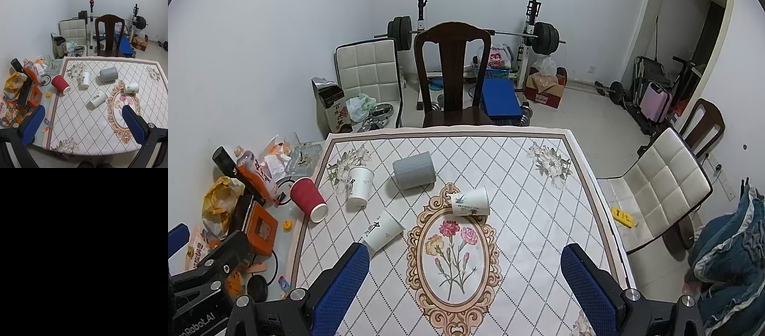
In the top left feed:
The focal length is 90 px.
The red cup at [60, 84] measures 7.4 centimetres across.
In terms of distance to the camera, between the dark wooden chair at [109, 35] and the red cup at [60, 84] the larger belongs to the dark wooden chair.
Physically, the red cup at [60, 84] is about 12.7 centimetres in length.
